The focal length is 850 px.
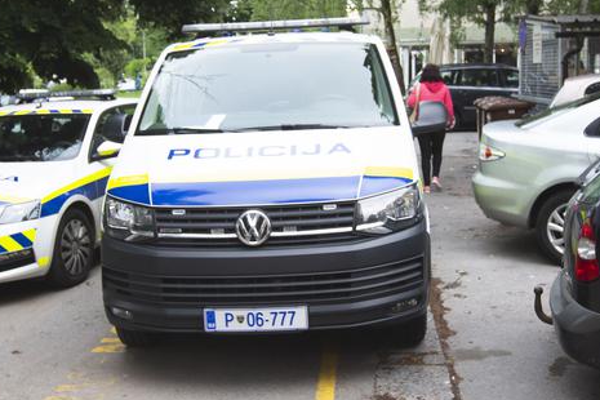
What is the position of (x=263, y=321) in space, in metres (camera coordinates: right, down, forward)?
(-0.19, 0.67, 4.68)

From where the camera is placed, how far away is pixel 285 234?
4.68 metres

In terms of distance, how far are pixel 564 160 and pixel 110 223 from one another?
4.14 metres

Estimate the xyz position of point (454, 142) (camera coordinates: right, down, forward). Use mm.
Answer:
(3521, -1302, 18949)

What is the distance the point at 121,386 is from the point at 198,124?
5.77 feet

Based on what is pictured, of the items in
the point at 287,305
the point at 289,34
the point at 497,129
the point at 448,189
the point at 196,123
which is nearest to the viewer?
the point at 287,305

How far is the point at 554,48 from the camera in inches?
611

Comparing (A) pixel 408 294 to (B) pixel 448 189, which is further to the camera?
(B) pixel 448 189

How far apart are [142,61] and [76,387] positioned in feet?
191

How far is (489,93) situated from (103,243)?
17767 millimetres

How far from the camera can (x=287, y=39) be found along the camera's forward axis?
21.1 feet

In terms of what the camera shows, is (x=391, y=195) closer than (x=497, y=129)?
Yes

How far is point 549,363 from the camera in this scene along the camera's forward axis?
16.8 feet

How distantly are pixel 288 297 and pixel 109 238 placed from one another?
115cm

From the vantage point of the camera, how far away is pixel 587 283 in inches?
158

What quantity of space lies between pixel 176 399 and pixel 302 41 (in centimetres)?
285

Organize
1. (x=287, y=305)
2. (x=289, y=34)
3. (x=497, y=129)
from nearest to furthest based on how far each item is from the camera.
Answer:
(x=287, y=305), (x=289, y=34), (x=497, y=129)

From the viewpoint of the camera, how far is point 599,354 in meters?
3.98

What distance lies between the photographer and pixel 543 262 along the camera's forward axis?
763 centimetres

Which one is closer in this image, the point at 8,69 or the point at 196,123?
the point at 196,123

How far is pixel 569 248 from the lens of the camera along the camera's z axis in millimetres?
4178

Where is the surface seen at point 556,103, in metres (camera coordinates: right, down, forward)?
(2.87, -1.07, 9.25)

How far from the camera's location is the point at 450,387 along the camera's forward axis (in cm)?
479
